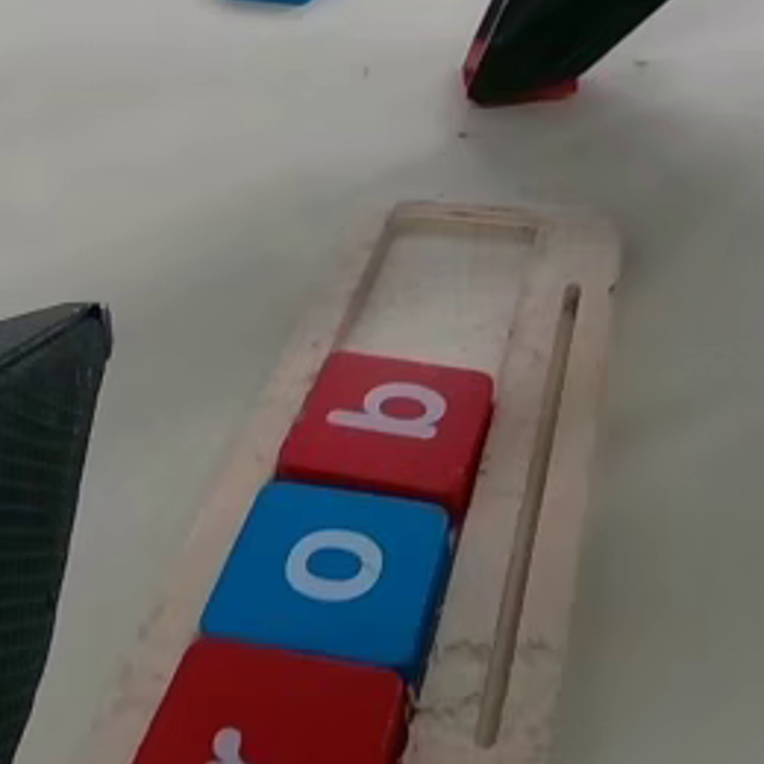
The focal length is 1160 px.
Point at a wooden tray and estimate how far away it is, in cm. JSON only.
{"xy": [462, 286], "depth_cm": 23.4}
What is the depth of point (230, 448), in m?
0.201
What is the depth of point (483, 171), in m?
0.279
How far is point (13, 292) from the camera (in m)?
0.244
